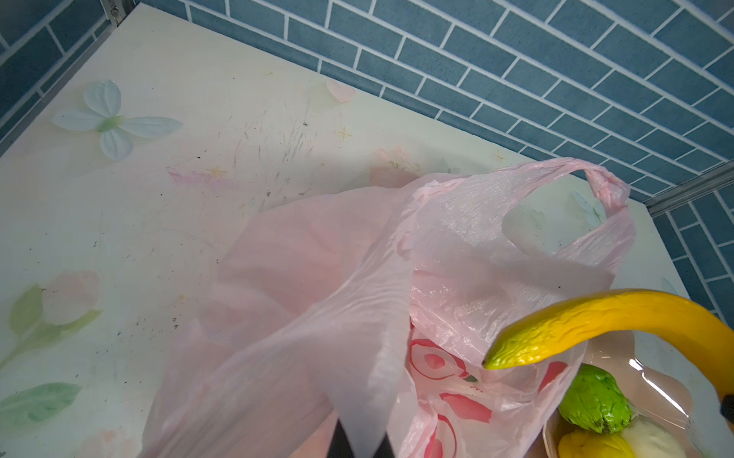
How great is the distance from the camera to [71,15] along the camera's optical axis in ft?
1.159

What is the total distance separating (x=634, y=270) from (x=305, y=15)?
2.543ft

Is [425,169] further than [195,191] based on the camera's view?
Yes

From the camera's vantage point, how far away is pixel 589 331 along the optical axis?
0.164m

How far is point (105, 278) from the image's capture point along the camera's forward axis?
0.242 metres

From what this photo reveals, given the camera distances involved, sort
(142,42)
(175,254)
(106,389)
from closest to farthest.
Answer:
(106,389) < (175,254) < (142,42)

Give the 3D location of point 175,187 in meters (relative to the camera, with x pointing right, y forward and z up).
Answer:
(-0.210, 0.297, 0.067)

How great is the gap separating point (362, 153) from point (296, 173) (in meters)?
0.118

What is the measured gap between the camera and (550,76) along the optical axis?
45.9cm

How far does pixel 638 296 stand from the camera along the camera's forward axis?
0.537 ft

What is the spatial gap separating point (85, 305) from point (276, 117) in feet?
0.999

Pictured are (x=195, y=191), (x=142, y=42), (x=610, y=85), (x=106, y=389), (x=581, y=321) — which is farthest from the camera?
(x=610, y=85)

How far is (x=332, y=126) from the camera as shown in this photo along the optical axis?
1.364 ft

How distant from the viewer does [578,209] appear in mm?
556

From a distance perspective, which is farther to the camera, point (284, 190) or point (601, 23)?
point (601, 23)

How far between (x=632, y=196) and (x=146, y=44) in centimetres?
108.9

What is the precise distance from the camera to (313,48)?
1.470 feet

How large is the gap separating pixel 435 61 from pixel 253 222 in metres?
0.410

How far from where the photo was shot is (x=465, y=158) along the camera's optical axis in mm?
493

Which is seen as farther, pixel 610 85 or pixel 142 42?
pixel 610 85

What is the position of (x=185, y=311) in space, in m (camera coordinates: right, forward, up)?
(-0.168, 0.252, -0.056)

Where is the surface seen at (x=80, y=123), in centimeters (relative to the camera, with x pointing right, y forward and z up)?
(-31.5, 29.3, 13.6)

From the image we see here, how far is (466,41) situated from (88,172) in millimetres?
548
